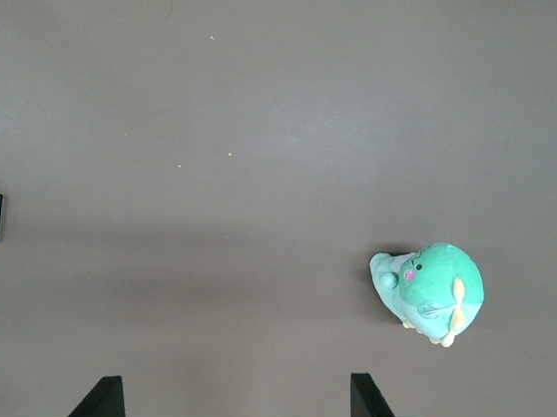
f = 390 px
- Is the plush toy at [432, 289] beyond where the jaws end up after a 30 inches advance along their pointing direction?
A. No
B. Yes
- A
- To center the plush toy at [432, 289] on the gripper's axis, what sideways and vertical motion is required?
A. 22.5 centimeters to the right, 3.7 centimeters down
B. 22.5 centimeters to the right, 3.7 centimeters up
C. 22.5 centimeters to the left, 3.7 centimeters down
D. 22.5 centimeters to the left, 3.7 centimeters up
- A
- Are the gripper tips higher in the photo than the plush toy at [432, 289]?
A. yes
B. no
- B
